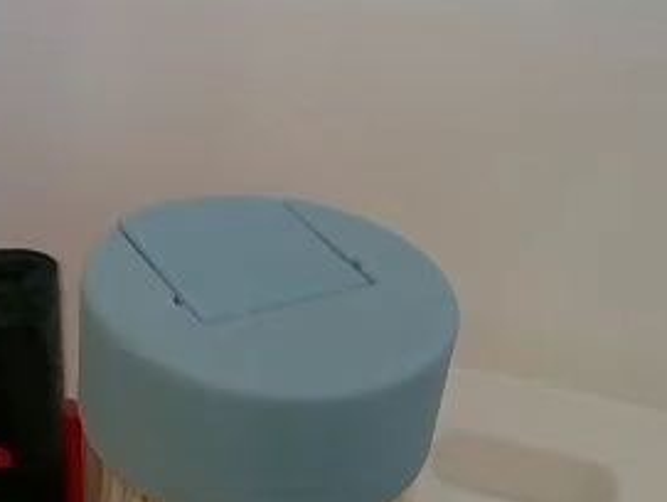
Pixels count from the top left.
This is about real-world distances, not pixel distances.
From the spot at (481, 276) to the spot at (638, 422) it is 10 cm.
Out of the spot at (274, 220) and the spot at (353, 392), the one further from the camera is the spot at (274, 220).
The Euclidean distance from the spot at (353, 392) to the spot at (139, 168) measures 40 cm.
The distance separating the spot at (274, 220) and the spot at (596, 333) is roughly 37 cm.
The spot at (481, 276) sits 48 cm from the camera.
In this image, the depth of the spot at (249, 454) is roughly 10 cm.
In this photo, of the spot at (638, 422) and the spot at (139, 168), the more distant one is the spot at (139, 168).
